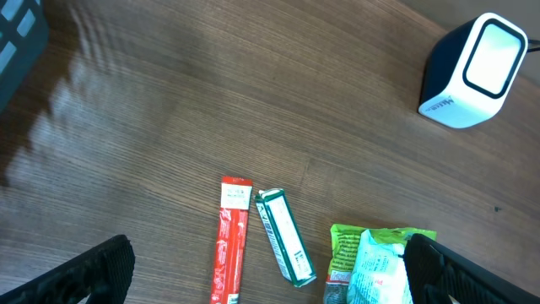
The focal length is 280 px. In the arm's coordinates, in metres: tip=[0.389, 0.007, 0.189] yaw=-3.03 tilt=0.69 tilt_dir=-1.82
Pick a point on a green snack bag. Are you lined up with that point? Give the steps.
Green snack bag: pixel (346, 233)
Going straight down, the gripper lands at: (213, 218)
Gap right in the image ≈ 0.146 m
Gap up in the image ≈ -0.016 m
Image right, in the arm's axes = (cos(yaw), sin(yaw)) = (cos(-3.03), sin(-3.03)) = (-0.994, -0.111)
Image up, in the arm's axes = (-sin(yaw), cos(yaw)) = (0.111, -0.994)
Move = gap right · image right + gap up · image up = 0.146 · (-0.994, -0.111) + (-0.016) · (0.111, -0.994) = (-0.147, 0.000) m
New position = tip + move = (0.389, 0.007) + (-0.147, 0.000) = (0.242, 0.007) m
Distance to move = √((-0.147)² + 0.000²) = 0.147 m
Lined up (within 0.02 m)? 0.147 ≥ 0.02, so no
